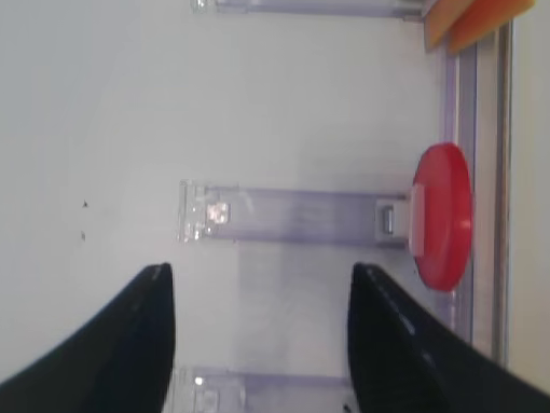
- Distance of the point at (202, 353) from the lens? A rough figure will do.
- Approximately 34 centimeters.
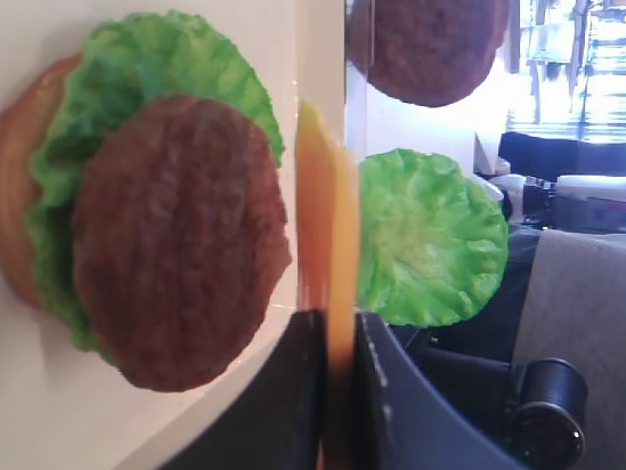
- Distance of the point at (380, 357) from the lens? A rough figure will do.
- Approximately 10 centimeters.
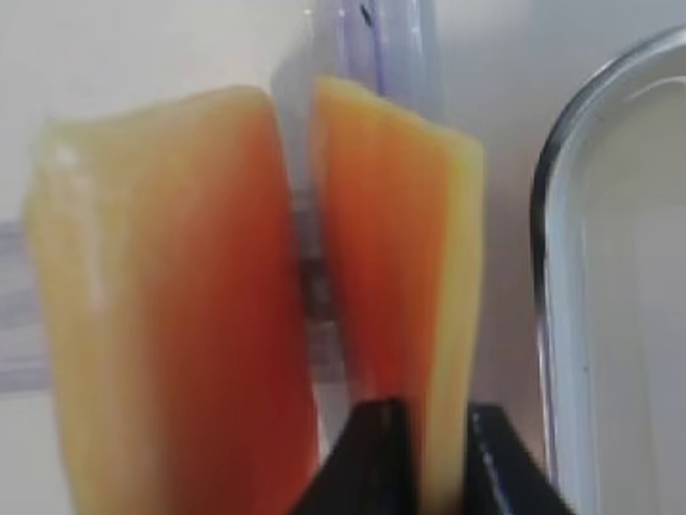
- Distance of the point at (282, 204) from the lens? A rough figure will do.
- Approximately 17 centimeters.
